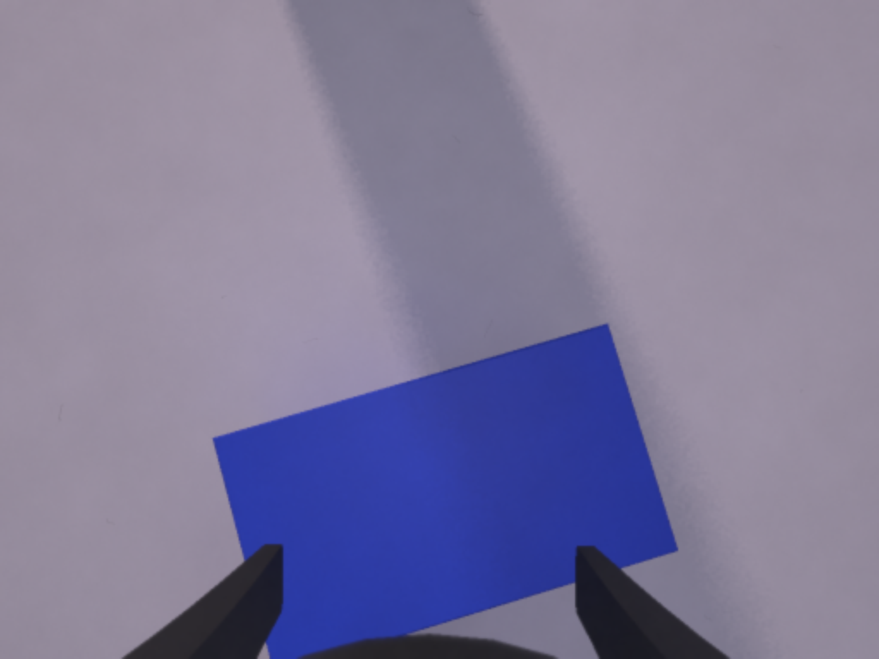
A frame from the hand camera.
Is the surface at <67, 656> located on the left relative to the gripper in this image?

Yes

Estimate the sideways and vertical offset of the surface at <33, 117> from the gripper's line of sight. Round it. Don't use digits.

Seventeen centimetres to the left / fifteen centimetres up

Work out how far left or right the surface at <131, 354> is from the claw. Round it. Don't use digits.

Thirteen centimetres to the left

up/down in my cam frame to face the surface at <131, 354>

Up

